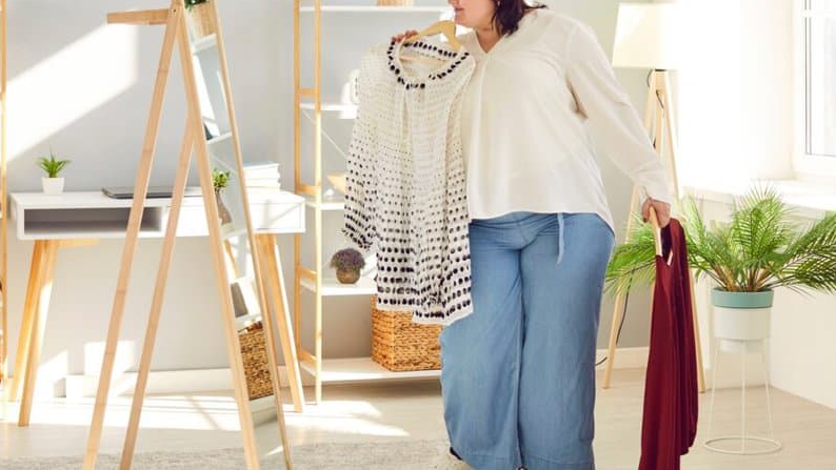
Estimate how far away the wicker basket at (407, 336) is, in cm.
477.0
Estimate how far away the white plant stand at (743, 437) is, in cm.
397.5
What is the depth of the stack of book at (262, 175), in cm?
464.8
